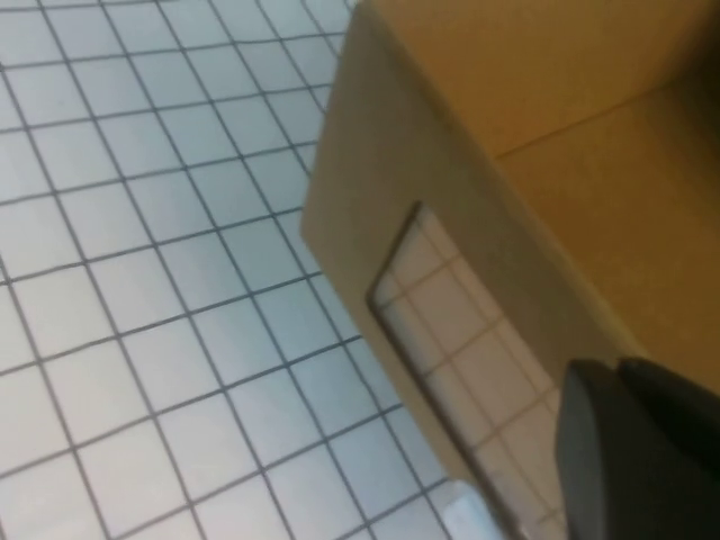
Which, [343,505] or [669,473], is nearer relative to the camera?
[669,473]

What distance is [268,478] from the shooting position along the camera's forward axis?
1.146ft

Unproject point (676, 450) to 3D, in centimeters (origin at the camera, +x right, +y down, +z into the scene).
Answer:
(4.1, 2.2, 8.7)

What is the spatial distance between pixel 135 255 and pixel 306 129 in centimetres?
16.5

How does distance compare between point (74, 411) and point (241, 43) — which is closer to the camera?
point (74, 411)

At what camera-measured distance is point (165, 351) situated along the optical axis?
1.204 feet

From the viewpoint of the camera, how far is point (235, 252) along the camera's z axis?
41.6 centimetres

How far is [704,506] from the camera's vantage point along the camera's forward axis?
7.6cm

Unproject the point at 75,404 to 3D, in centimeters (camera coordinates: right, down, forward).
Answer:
(-13.5, 6.3, 33.7)

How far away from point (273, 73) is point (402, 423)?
0.279 metres

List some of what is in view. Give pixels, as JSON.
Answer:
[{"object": "window", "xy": [444, 339]}]

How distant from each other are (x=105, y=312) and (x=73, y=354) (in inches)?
1.14

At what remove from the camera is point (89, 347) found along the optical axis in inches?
14.00

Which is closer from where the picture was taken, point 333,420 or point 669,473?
point 669,473

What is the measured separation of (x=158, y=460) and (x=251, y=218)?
6.44 inches

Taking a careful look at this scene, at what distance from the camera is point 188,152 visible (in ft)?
1.455

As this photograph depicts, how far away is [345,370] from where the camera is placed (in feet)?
1.306

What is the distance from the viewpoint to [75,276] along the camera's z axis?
0.373 meters
